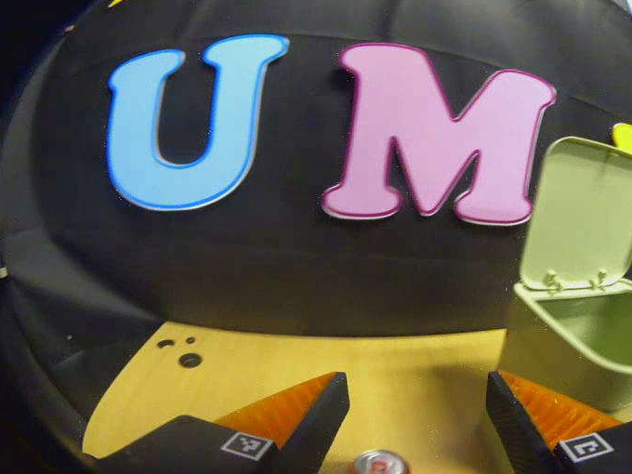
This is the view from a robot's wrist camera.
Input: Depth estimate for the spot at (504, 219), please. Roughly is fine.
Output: The depth is 43 centimeters.
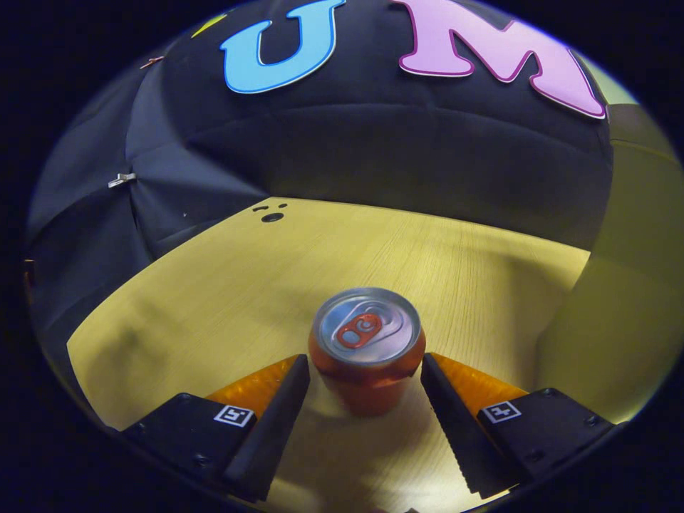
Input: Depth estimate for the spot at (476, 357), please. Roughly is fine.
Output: The depth is 17 centimeters.
